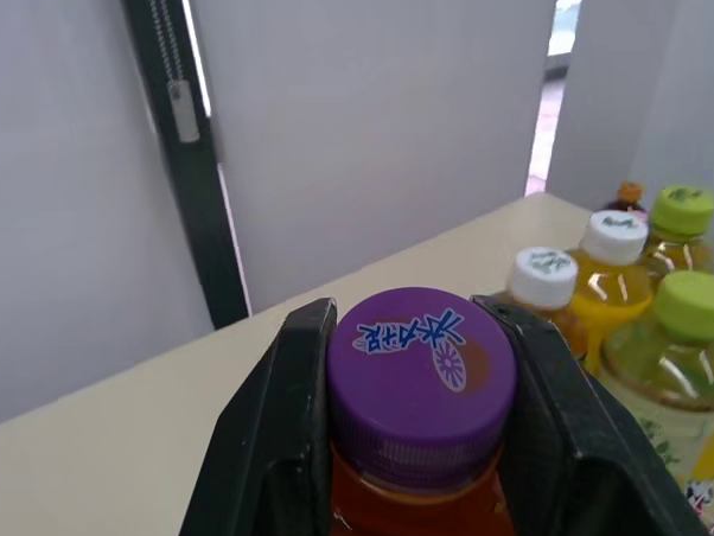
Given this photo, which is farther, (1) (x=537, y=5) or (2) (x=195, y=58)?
(1) (x=537, y=5)

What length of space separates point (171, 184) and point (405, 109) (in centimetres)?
41.7

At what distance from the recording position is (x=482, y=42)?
0.843 meters

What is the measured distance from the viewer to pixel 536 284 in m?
0.213

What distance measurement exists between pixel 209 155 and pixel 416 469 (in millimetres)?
638

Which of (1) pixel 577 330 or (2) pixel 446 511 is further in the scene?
(1) pixel 577 330

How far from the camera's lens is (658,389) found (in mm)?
212

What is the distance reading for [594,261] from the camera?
25.8 centimetres

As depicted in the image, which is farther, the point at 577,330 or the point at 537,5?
the point at 537,5

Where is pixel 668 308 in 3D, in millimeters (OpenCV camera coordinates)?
(143, 19, 210)

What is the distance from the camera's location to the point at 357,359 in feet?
0.244

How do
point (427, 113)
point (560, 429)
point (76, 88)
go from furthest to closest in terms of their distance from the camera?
1. point (427, 113)
2. point (76, 88)
3. point (560, 429)

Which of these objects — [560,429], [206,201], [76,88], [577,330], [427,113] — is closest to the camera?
[560,429]

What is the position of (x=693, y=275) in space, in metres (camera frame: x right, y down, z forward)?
(0.160, 0.004, 0.217)

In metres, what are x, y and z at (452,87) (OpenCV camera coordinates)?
(0.176, -0.333, 0.852)

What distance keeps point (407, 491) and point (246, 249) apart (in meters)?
0.733

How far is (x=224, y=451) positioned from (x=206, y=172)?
639 mm

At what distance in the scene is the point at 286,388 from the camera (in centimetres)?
6.7

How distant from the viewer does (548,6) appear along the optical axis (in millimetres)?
893

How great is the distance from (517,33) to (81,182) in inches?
31.36

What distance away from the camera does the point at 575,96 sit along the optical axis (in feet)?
3.295

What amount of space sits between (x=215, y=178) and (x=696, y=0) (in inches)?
34.92

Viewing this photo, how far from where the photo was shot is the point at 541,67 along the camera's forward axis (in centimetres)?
96.2
